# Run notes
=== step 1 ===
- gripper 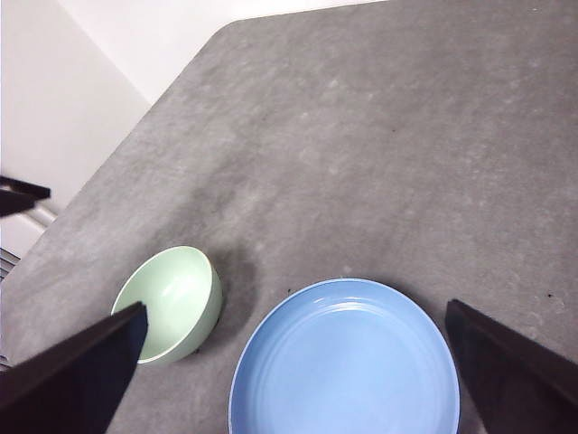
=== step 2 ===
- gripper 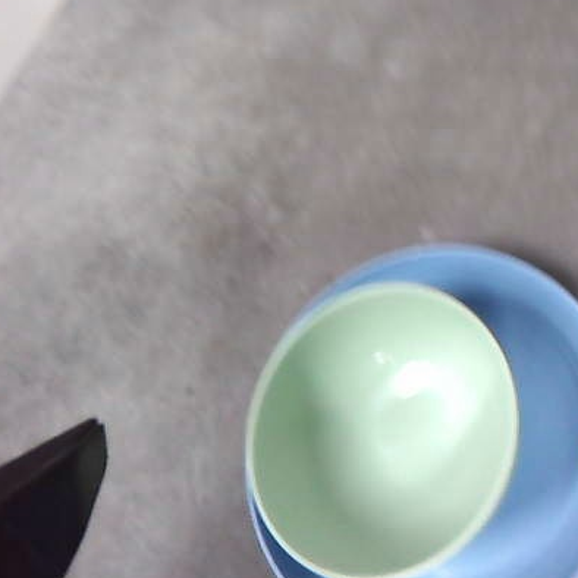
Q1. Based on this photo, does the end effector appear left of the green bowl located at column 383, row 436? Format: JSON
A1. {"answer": true}

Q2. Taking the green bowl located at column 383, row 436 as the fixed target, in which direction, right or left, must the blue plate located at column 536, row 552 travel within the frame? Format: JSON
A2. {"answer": "left"}

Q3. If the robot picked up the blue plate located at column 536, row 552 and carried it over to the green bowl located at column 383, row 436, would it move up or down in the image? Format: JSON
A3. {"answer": "up"}

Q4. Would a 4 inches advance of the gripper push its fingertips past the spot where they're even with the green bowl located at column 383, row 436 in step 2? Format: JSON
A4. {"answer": false}

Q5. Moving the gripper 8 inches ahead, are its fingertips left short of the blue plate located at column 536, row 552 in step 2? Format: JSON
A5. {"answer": false}

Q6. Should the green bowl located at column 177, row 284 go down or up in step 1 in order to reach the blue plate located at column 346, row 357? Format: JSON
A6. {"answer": "down"}

